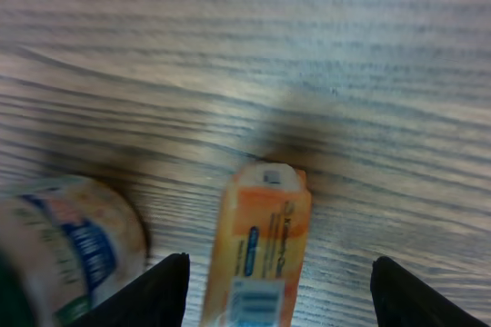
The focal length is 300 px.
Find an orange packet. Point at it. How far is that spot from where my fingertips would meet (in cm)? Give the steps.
Where the fingertips would meet: at (281, 270), depth ≈ 9.5 cm
Orange packet: at (265, 213), depth ≈ 8.1 cm
Ahead = object depth − fingertip depth = 8.1 − 9.5 = -1.4 cm
Right of the fingertips ≈ -0.5 cm
Down from the fingertips ≈ -2.1 cm
Total distance = √(ahead² + right² + down²) = √((-1.4)² + (-0.5)² + (-2.1)²) = 2.6 cm
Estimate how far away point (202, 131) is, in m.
0.132
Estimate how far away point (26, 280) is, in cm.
8.0
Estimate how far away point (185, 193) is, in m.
0.136
